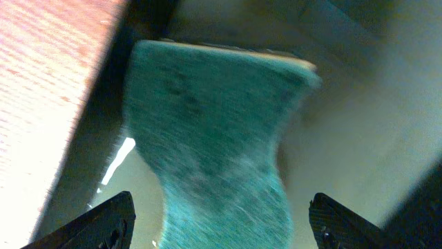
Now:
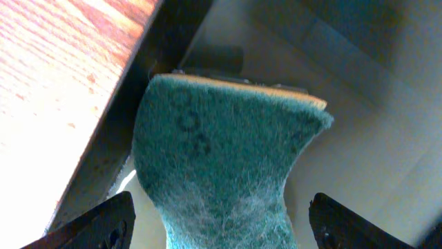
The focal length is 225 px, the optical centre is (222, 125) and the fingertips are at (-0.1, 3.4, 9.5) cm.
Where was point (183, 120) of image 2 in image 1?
[172, 82]
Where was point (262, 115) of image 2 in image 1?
[250, 76]
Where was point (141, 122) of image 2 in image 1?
[131, 86]
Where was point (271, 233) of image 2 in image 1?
[263, 194]
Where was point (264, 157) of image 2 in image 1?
[252, 117]
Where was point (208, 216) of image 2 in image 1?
[201, 176]
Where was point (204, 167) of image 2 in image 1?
[195, 128]
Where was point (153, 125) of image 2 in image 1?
[143, 89]
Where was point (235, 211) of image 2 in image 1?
[227, 172]
